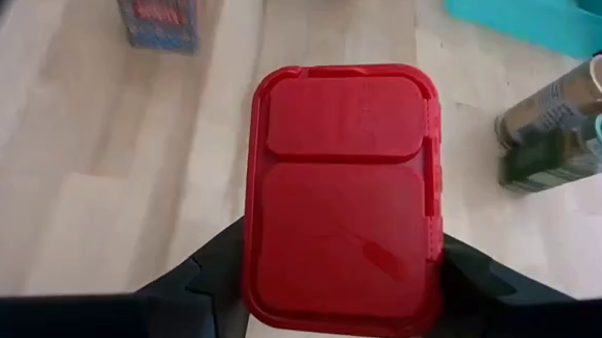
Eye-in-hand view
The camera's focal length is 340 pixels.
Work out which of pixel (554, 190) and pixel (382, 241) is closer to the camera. pixel (382, 241)
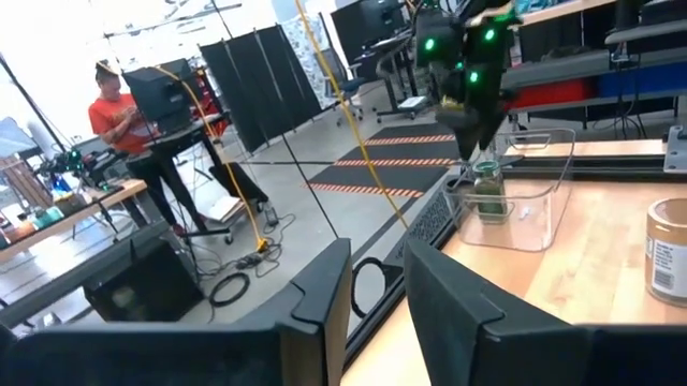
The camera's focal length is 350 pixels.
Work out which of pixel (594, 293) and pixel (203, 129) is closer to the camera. pixel (594, 293)
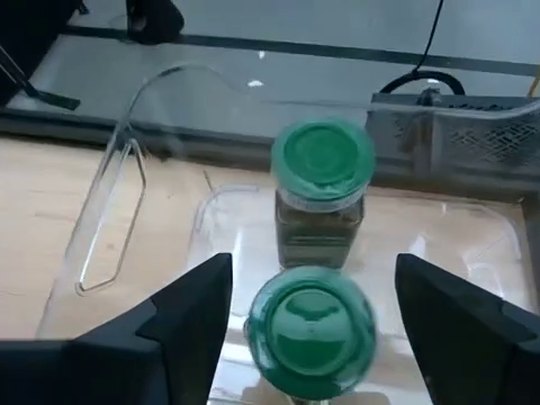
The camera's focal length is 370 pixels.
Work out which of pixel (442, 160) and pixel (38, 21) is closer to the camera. pixel (442, 160)
